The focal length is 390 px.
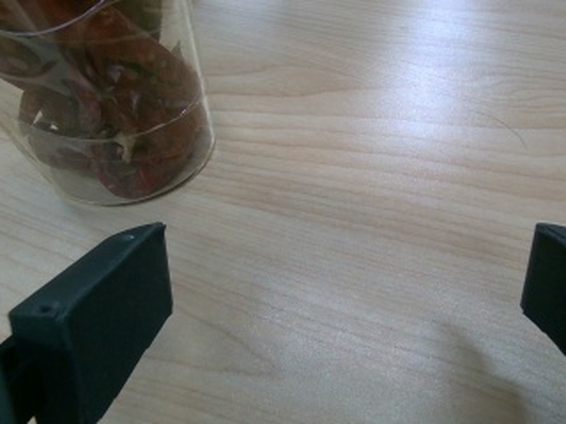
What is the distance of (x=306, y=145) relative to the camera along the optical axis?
0.153 m

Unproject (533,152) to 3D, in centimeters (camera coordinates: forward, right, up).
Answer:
(14.8, 10.2, 2.4)

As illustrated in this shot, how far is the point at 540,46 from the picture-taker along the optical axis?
7.57 inches

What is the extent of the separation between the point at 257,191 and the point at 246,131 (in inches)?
1.27

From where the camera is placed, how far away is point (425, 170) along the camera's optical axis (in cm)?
14.4

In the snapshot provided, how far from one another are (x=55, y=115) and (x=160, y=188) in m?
0.039

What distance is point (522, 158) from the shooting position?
0.146m

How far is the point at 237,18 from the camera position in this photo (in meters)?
0.212

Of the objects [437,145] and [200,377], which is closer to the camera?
[200,377]

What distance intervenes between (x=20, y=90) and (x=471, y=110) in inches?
6.36

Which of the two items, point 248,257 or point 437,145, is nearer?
point 248,257

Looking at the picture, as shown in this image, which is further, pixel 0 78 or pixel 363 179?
pixel 363 179

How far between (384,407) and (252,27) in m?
0.189

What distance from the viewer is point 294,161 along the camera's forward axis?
0.148 metres

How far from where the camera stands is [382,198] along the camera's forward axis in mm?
136

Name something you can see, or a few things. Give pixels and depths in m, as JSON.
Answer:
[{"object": "chilli jar", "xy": [108, 106], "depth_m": 0.108}]

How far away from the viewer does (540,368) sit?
100 mm

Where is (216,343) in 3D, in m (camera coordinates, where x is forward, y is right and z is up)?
(0.109, -0.018, -0.037)
